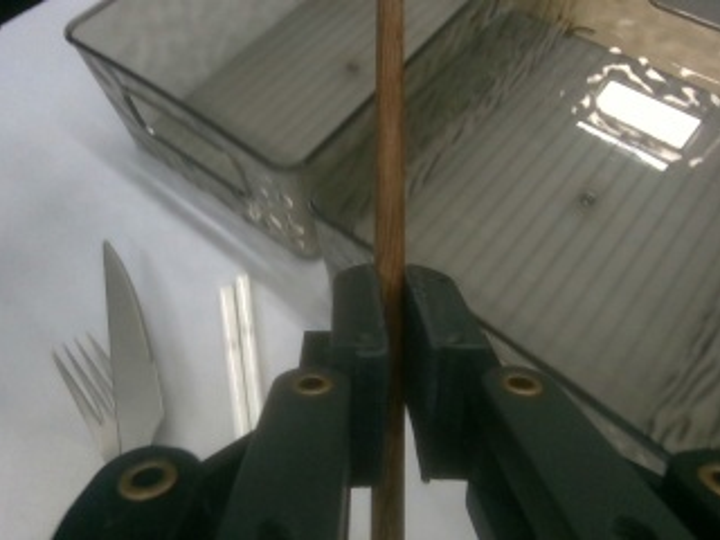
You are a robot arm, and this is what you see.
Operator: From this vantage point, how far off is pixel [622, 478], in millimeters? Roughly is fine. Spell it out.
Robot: fifty-three millimetres
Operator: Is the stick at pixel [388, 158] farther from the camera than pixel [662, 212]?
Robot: no
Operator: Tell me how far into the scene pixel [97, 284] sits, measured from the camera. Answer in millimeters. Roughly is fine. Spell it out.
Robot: two hundred fifty-four millimetres
